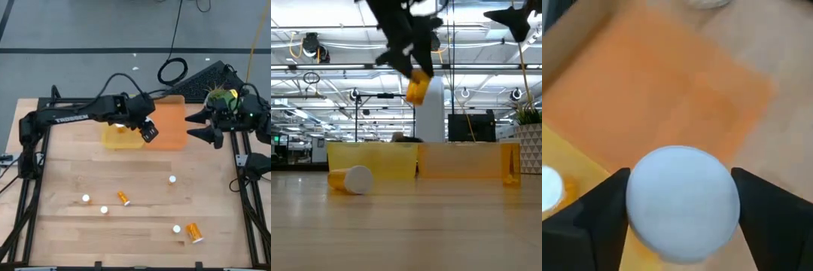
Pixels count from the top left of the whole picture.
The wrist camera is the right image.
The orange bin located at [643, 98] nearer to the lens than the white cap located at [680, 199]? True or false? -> false
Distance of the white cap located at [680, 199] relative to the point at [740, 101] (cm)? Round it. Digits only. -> 27
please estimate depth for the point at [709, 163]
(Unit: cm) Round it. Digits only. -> 10
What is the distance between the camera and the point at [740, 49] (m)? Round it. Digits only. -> 0.36
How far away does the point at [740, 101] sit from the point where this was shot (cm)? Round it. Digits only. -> 34
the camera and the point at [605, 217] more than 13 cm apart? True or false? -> false
